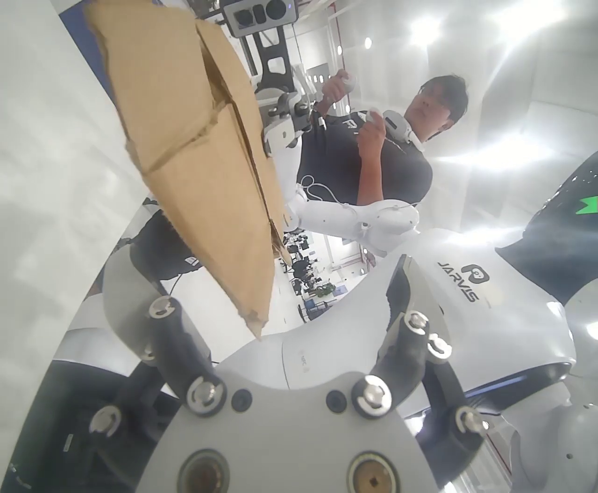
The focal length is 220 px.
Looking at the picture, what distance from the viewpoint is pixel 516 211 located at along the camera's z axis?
3.763 m

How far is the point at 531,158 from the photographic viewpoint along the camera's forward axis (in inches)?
129.91

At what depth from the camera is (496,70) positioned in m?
3.283

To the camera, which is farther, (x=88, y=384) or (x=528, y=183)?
(x=528, y=183)

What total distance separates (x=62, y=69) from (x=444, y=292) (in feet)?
2.390

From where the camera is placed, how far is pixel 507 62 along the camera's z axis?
3112 millimetres

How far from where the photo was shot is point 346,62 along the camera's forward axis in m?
6.219

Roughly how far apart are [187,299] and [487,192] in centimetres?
539.2

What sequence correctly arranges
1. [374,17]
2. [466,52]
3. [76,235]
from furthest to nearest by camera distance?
[374,17]
[466,52]
[76,235]

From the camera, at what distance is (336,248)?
258.82 inches

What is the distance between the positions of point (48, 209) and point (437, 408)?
1.361ft

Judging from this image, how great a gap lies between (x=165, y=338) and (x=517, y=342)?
375mm

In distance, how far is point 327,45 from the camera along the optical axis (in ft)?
19.923

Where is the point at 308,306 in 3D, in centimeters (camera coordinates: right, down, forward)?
(49.8, 173.4, 642.5)

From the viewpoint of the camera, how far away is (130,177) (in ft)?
1.478

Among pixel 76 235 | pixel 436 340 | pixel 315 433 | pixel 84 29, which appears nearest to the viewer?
pixel 315 433

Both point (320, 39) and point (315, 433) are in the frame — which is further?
point (320, 39)

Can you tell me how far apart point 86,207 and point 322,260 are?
6.404 m

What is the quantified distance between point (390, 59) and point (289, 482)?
6955mm

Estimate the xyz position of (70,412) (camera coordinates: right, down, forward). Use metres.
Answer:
(-0.553, 0.417, 0.503)

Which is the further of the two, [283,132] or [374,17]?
[374,17]

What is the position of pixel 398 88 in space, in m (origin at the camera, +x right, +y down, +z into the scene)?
(2.520, -3.689, 5.052)

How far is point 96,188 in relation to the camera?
35.4 cm
